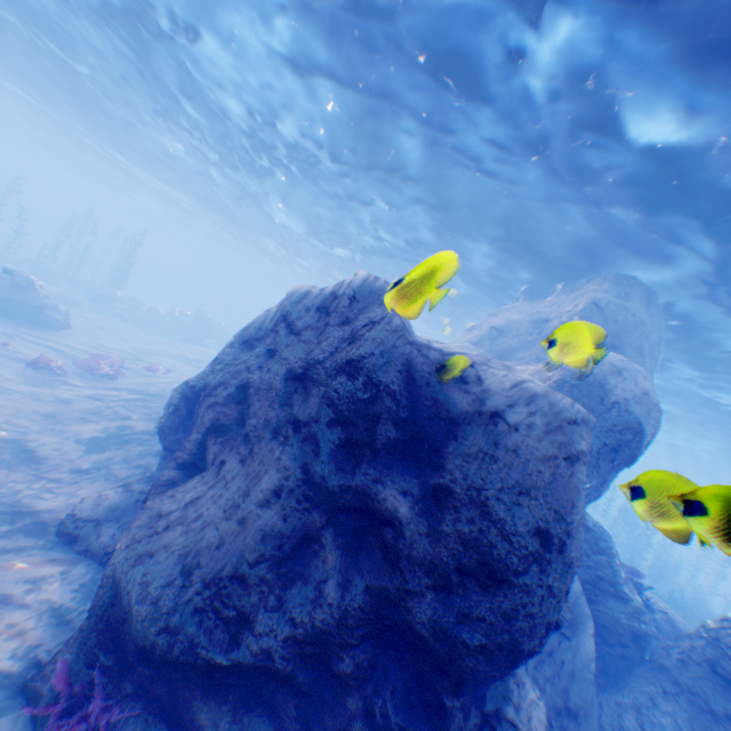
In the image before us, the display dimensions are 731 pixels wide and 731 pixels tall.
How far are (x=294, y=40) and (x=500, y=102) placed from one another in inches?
232

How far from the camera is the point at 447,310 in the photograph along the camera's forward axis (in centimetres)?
2909

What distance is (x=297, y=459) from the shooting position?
5.02 meters

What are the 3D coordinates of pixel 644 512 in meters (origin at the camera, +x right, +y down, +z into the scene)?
(2.02, 1.06, 2.64)

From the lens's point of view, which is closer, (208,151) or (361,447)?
(361,447)

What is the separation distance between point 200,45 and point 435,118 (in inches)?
332

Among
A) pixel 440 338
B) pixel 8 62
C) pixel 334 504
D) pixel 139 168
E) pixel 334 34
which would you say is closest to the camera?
pixel 334 504

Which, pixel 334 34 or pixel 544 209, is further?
pixel 544 209

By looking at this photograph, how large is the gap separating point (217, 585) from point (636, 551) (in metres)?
32.0

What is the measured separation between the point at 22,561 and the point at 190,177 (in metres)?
28.7

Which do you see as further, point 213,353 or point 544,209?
point 213,353

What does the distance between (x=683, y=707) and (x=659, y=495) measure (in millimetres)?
8774

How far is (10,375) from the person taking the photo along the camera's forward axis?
12492mm

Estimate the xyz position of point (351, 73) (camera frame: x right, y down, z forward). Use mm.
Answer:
(-396, -8090, 10133)

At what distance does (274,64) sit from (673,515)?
1436 cm

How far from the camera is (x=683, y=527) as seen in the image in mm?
2330

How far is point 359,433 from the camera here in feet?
15.9

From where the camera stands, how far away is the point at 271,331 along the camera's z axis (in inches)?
270

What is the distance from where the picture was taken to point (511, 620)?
3996 mm

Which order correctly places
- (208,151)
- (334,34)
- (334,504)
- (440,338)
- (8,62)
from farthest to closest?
(440,338), (8,62), (208,151), (334,34), (334,504)

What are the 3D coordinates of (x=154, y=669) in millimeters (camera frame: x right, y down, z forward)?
(-2441, 3526, 4234)

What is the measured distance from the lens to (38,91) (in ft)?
82.4

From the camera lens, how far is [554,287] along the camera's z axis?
52.9 feet
